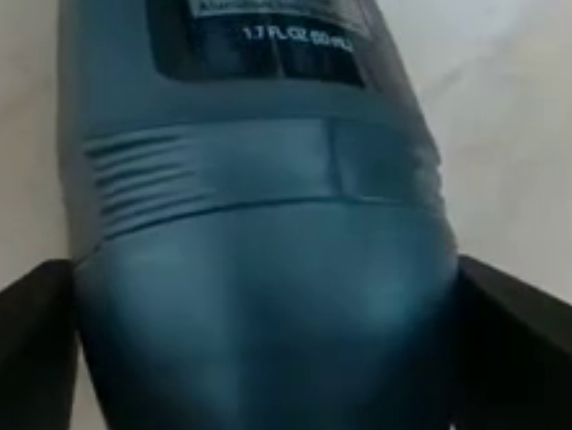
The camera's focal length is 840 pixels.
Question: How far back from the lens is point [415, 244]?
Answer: 94 mm.

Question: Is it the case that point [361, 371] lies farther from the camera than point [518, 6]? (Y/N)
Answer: N.

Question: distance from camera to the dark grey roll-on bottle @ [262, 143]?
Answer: 88 mm.

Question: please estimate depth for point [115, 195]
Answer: 89 mm.

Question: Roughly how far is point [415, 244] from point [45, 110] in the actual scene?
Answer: 63 mm.

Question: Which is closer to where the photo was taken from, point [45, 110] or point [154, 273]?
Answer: Point [154, 273].

